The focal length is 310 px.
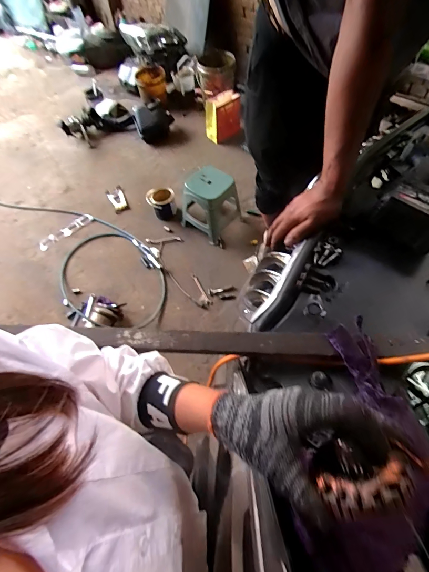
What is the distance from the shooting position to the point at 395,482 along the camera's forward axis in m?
0.230

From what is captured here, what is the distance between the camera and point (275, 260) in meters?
0.602

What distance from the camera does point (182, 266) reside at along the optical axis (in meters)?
1.801

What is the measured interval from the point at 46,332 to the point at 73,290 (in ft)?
5.047

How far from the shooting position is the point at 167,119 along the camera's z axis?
2.402 metres

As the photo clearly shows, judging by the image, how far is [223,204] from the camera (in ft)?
6.146

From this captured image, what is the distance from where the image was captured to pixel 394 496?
8.78 inches

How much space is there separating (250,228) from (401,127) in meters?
1.221

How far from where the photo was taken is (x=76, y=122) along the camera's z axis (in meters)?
2.437

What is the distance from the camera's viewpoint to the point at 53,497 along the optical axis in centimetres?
20.1

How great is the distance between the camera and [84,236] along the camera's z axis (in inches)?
77.49

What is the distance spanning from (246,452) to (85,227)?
78.79 inches

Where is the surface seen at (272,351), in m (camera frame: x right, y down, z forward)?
(0.083, 0.094, 0.440)

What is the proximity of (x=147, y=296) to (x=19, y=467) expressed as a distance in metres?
1.531

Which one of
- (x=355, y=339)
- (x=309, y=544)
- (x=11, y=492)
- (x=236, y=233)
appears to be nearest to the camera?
(x=11, y=492)

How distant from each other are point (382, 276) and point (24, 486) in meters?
0.531

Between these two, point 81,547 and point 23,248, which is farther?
point 23,248

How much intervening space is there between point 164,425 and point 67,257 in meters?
1.805

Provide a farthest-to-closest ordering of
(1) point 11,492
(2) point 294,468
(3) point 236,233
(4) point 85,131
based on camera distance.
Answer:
(4) point 85,131 > (3) point 236,233 > (2) point 294,468 > (1) point 11,492

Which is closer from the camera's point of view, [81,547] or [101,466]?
[81,547]

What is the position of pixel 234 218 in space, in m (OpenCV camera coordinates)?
(0.126, -0.420, 1.908)

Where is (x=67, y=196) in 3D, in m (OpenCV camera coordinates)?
(-1.026, -0.622, 2.142)

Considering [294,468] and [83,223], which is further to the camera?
[83,223]
